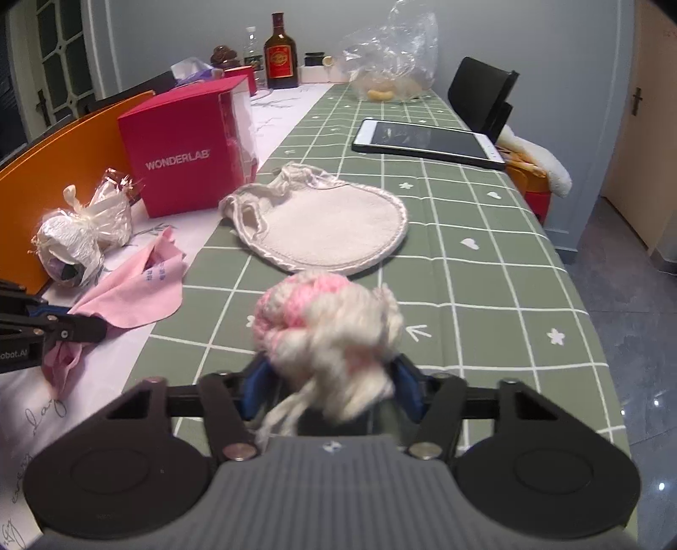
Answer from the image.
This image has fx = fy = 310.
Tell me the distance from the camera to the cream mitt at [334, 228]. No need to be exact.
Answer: 26 centimetres
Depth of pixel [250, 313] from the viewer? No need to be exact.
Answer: 20 centimetres
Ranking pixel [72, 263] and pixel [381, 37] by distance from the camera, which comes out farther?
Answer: pixel [381, 37]
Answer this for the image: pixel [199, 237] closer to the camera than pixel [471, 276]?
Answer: no
